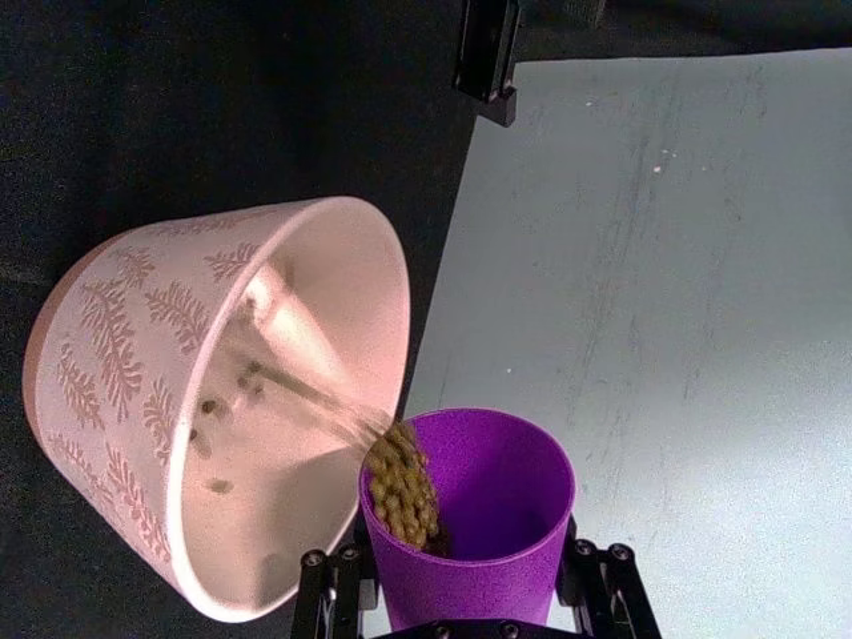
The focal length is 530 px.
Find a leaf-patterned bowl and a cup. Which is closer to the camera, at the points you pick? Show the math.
Leaf-patterned bowl: pixel (120, 334), depth ~ 12.8 cm
Cup: pixel (469, 513), depth ~ 16.4 cm
Depths: 12.8 < 16.4
Closer to the camera: leaf-patterned bowl
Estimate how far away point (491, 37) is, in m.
0.196
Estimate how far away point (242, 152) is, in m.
0.221
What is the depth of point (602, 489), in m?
0.702
